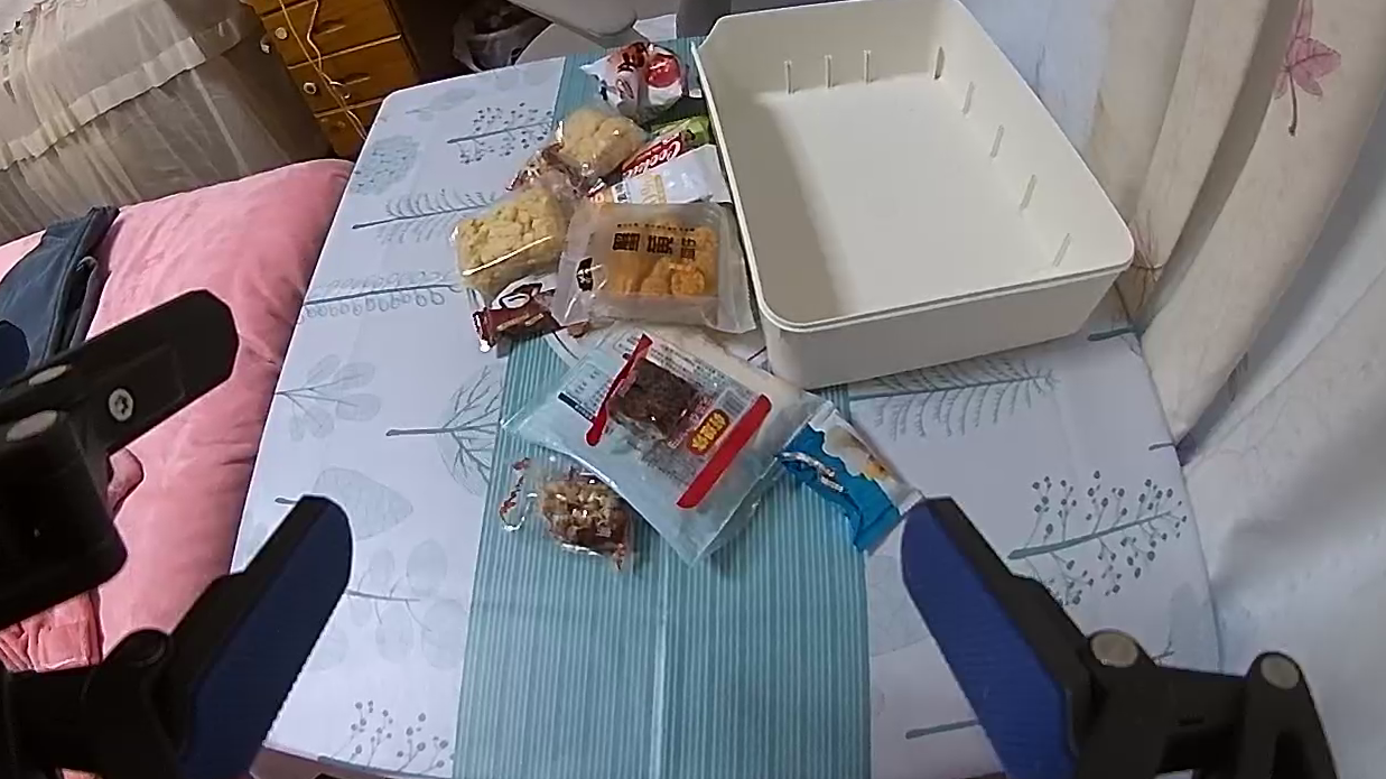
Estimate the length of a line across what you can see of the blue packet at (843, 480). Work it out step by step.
True size ≈ 3.8 cm
Endpoints: (826, 498), (874, 450)
Size in pixels = √((874 - 826)² + (498 - 450)²) = 68 px
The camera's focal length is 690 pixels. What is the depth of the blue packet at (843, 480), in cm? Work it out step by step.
Depth = focal length · true size / size in pixels = 690 · 3.8 / 68 = 38.6 cm
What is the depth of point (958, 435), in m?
0.38
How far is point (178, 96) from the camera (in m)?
1.35
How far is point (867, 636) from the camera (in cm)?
32.2
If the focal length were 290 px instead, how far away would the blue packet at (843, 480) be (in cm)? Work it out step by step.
Depth = focal length · true size / size in pixels = 290 · 3.8 / 68 = 16.2 cm
